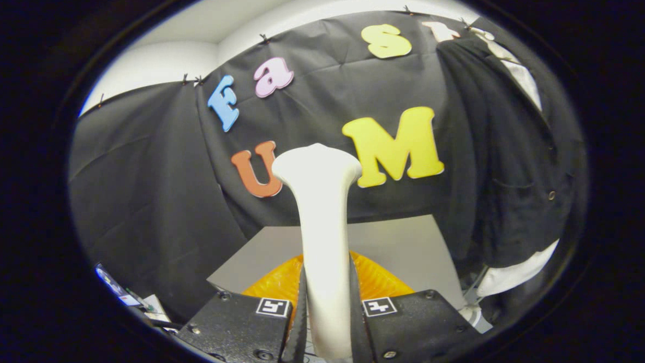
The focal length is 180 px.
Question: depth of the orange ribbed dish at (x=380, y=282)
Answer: around 8.1 centimetres

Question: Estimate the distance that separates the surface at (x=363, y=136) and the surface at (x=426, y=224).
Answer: around 42.7 centimetres

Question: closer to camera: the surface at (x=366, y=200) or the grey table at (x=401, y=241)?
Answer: the grey table at (x=401, y=241)

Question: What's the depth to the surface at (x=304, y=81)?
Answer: around 60.5 centimetres

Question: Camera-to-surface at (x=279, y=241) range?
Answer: around 42.1 centimetres

